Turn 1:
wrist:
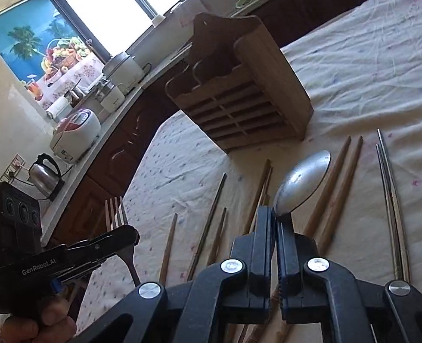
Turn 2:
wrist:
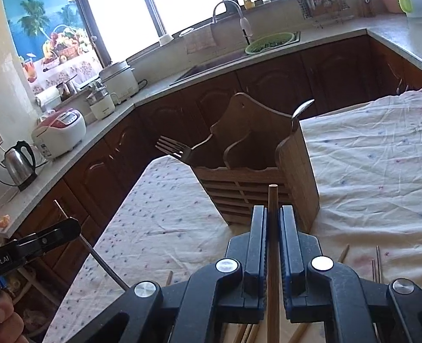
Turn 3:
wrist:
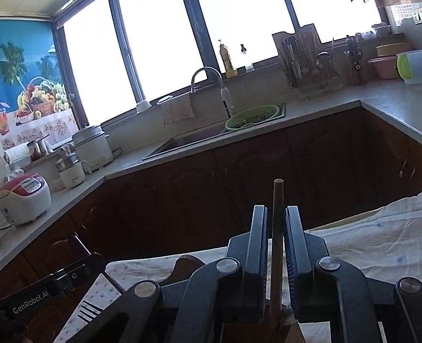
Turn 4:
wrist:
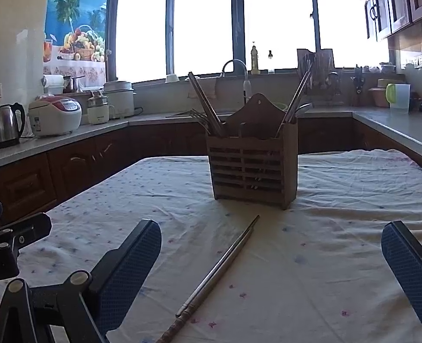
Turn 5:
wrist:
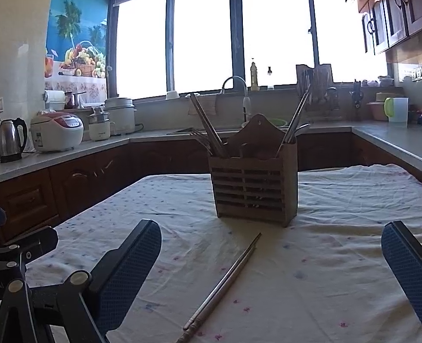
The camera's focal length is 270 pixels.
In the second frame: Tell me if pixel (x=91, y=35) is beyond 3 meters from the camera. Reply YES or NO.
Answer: NO
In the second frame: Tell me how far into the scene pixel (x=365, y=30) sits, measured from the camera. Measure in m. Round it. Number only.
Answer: 0.96
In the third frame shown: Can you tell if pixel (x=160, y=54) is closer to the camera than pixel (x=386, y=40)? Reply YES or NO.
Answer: NO
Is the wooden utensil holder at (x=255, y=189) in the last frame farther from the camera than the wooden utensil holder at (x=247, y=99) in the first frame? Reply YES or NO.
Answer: YES
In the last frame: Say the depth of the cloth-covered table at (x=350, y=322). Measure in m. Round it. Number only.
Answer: 0.19
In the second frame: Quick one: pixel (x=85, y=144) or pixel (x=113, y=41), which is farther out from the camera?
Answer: pixel (x=113, y=41)
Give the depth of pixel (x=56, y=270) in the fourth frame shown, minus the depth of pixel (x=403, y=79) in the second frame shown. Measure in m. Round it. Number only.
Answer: -0.39
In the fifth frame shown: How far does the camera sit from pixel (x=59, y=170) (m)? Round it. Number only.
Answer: 1.18
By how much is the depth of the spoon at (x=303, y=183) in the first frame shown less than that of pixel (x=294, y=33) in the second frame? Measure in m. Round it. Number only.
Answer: 1.31
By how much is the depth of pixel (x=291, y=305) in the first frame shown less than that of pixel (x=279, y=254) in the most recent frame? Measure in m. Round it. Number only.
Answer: 0.28
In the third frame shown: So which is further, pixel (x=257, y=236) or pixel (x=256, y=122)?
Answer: pixel (x=256, y=122)
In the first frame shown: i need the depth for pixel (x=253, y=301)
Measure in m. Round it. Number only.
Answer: 0.07
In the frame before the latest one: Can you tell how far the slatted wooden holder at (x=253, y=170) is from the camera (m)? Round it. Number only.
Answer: 0.43
